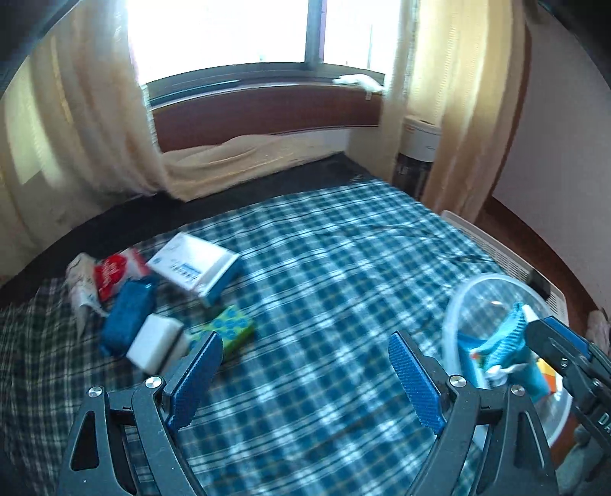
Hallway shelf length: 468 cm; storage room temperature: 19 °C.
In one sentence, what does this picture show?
Your grippers are held over a surface covered with a checked cloth, with a group of small packets and blocks on the left, a clear tub of items on the right, and a curtained window behind.
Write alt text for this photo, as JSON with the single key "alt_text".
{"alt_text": "Robot grippers with blue pads above a checked cloth, with small packets on the left and a clear tub on the right, near a curtained window."}
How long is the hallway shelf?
The hallway shelf is 468 cm long.
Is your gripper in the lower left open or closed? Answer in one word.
Open
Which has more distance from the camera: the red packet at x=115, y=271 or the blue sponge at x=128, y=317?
The red packet is the farther one.
